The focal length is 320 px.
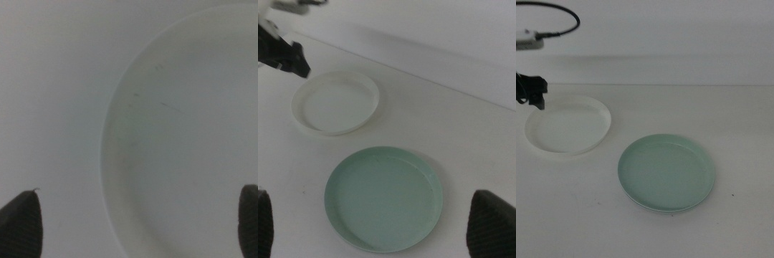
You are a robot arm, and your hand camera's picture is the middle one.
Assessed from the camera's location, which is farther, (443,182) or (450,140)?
(450,140)

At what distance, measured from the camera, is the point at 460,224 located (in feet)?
1.640

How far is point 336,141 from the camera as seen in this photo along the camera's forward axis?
61.0 centimetres

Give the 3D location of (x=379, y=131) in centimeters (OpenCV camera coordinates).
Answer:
(-1.5, 0.5, 62.8)

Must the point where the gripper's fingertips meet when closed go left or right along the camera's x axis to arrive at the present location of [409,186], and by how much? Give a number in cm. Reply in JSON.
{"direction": "right", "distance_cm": 4.4}

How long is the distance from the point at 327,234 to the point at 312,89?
342 millimetres

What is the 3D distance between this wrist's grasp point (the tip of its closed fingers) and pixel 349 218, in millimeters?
401

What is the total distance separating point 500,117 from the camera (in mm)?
651

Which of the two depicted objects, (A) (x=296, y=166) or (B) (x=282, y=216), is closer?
(B) (x=282, y=216)

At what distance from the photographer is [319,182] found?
0.548 metres

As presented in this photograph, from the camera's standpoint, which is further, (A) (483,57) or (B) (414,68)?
(B) (414,68)

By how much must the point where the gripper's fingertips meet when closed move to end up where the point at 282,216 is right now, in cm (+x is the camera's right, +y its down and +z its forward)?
(-16.0, 10.7, 38.5)

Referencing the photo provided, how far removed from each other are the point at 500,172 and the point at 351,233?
0.267 metres

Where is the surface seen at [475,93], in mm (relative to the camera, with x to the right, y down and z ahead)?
(175, -71, 674)

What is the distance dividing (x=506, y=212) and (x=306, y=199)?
0.465m

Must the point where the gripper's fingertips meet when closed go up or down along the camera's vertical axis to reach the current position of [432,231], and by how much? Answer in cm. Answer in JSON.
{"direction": "down", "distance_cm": 11.9}

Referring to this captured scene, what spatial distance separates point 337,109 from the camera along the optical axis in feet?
2.183

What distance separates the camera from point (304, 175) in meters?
0.557

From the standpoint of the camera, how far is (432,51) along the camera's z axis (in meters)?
0.660

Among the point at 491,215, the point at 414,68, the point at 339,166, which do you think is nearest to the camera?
the point at 491,215

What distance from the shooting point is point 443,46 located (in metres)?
0.639

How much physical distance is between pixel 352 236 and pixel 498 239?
40.7cm

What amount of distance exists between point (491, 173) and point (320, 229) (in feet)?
0.970

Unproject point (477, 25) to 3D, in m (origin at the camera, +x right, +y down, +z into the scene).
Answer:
(0.152, -0.176, 0.576)

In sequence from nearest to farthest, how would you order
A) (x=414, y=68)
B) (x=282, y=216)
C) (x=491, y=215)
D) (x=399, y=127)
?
(x=491, y=215), (x=282, y=216), (x=399, y=127), (x=414, y=68)

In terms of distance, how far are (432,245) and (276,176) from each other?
282mm

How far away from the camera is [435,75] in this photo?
0.698m
